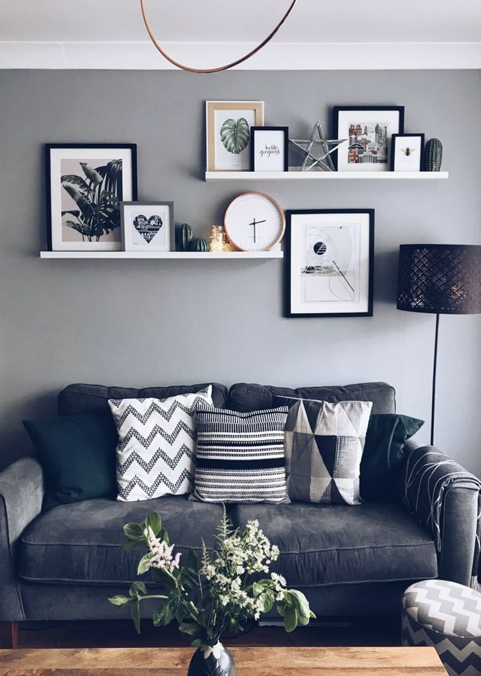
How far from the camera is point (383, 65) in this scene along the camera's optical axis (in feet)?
10.4

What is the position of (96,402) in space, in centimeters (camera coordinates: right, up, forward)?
(-70, -31, 302)

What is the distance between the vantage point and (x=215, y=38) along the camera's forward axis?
304 centimetres

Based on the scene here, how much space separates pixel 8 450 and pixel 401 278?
2.22 m

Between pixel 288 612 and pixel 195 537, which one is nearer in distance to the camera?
pixel 288 612

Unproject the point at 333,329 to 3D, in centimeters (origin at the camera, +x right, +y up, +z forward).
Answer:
(49, 4, 332)

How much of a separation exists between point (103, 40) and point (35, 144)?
61cm

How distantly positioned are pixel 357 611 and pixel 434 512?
1.59ft

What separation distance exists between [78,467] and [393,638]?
4.89 feet

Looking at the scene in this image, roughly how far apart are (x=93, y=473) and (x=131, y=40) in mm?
2075

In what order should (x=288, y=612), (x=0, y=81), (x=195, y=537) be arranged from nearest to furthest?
(x=288, y=612) → (x=195, y=537) → (x=0, y=81)

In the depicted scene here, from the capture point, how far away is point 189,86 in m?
3.17

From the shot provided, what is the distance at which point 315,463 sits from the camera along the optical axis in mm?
2725

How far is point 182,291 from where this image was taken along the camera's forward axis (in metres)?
3.28

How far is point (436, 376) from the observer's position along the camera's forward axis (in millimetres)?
3357

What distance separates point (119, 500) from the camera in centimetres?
272

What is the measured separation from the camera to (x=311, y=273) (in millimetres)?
3273

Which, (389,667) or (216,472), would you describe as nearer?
(389,667)

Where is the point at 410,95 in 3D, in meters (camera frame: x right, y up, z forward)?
(0.87, 1.25, 3.21)

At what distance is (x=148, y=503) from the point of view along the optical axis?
8.80ft

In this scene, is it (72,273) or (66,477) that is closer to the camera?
(66,477)

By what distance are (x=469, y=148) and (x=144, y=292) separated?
1842 millimetres

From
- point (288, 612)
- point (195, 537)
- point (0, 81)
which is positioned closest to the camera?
point (288, 612)
